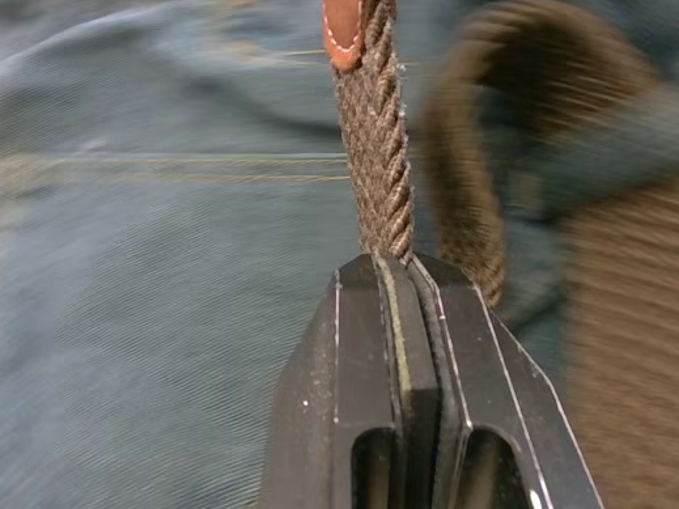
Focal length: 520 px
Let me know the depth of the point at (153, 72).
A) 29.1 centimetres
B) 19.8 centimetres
B

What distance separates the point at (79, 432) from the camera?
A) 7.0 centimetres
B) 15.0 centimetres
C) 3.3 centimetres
B

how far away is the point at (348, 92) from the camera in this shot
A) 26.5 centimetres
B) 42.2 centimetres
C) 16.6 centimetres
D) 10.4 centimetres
D

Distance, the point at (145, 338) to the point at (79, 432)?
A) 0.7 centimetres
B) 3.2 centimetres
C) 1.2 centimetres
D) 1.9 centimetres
B

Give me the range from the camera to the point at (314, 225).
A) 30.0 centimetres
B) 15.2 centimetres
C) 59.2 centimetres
B

